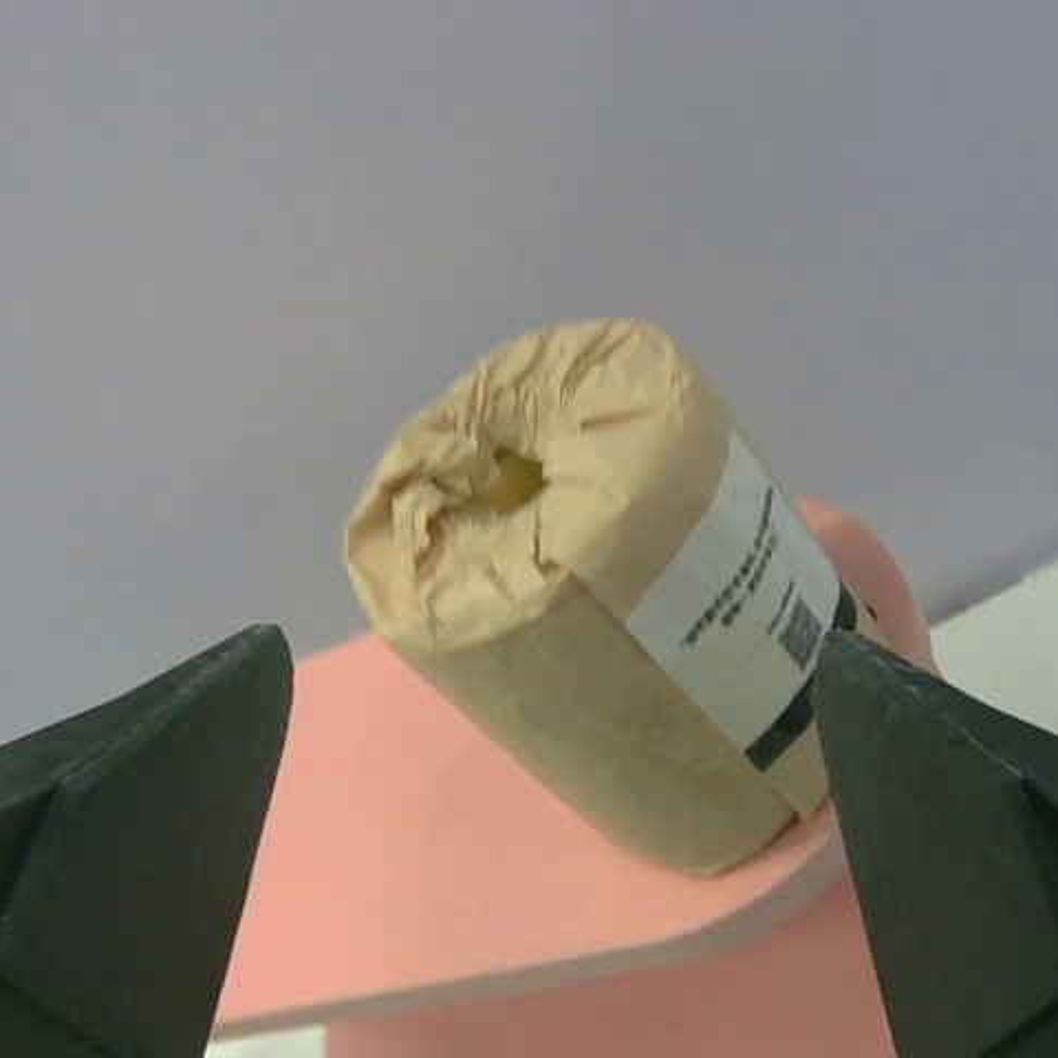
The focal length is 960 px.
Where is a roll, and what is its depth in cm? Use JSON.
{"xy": [594, 578], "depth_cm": 20.2}
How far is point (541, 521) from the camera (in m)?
0.215
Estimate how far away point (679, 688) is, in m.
0.221
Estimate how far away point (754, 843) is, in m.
0.251
